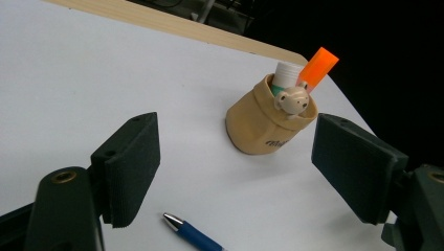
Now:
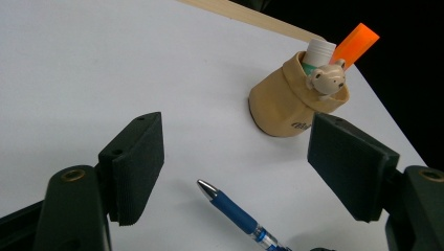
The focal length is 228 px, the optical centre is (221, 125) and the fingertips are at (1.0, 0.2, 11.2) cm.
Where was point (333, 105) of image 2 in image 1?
[302, 123]
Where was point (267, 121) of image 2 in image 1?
[242, 141]
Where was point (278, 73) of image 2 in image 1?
[249, 95]
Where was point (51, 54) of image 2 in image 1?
[30, 89]
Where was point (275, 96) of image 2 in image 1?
[248, 117]
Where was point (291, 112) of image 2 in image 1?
[264, 131]
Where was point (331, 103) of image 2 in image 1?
[299, 121]
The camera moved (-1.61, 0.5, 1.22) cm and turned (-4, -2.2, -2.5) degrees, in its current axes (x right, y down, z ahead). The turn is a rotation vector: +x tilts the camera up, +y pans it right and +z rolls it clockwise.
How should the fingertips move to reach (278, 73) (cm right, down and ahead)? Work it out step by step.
Match in image 1: (249, 95)
Lens distortion: small
With the camera's turn undone = (249, 95) rotated by (4, 2.2, 2.5) degrees = (260, 80)
Disparity in x = 260 − 278 = -18 px
Pixels from centre = 260 − 221 = 39 px
Depth = (focal length × move right − pixels from centre × move ahead) ÷ disparity = (228 × (-1.61) − 39 × 1.22) ÷ (-18) = (-367.08 − 47.58) ÷ (-18) = -414.66 ÷ (-18) = 23.0 cm
Right of the camera = (x − centre x) × depth ÷ focal length = (278 − 221) × 23.0 ÷ 228 = 5.8 cm
Down from the camera = (y − centre y) × depth ÷ focal length = (73 − 125) × 23.0 ÷ 228 = -5.2 cm
Offset = (right, down, depth) − fingertips = (5.8, -5.2, 23.0) − (1.0, 0.2, 11.2) = (4.8, -5.4, 11.8) cm
Between the fingers? no
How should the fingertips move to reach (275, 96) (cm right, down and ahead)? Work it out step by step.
Match in image 1: (248, 117)
Lens distortion: small
With the camera's turn undone = (248, 117) rotated by (4, 2.2, 2.5) degrees = (258, 102)
Disparity in x = 258 − 275 = -17 px
Pixels from centre = 258 − 221 = 37 px
Depth = (focal length × move right − pixels from centre × move ahead) ÷ disparity = (228 × (-1.61) − 37 × 1.22) ÷ (-17) = (-367.08 − 45.14) ÷ (-17) = -412.22 ÷ (-17) = 24.2 cm
Right of the camera = (x − centre x) × depth ÷ focal length = (275 − 221) × 24.2 ÷ 228 = 5.7 cm
Down from the camera = (y − centre y) × depth ÷ focal length = (96 − 125) × 24.2 ÷ 228 = -3.1 cm
Offset = (right, down, depth) − fingertips = (5.7, -3.1, 24.2) − (1.0, 0.2, 11.2) = (4.7, -3.3, 13.0) cm
Between the fingers? no
